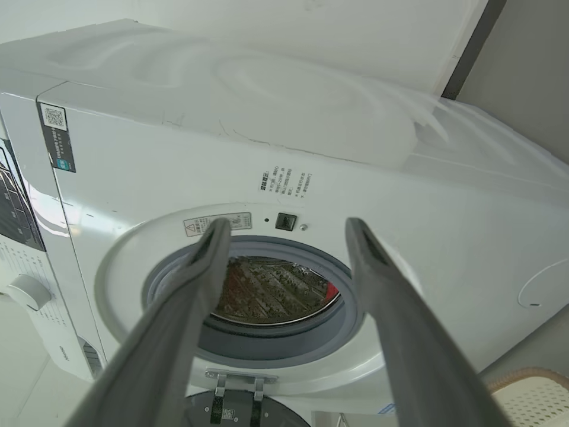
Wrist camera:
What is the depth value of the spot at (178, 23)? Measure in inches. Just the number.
27.6
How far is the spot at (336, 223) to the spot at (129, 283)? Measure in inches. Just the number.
11.9
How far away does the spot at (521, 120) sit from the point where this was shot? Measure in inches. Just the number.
23.0
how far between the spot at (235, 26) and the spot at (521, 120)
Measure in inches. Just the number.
27.1
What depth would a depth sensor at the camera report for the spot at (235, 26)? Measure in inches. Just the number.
27.8
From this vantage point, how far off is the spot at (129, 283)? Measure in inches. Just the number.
16.1
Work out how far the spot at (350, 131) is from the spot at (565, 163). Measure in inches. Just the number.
17.2
